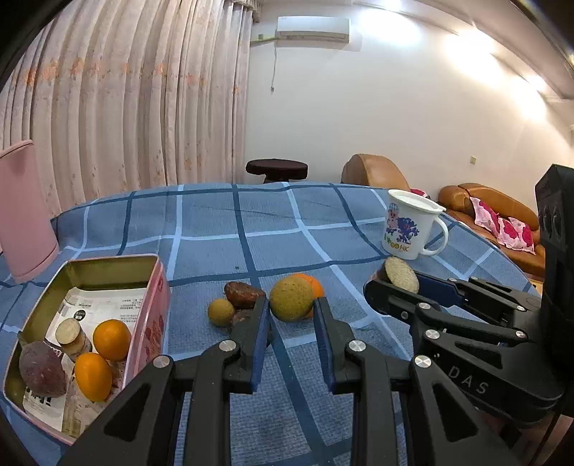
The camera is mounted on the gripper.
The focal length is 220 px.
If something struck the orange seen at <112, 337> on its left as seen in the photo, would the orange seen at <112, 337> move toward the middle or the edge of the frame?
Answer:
the middle
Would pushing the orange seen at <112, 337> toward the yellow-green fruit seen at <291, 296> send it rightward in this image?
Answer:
yes
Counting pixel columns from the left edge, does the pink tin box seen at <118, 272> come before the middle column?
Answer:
yes
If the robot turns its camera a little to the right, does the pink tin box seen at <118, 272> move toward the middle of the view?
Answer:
no
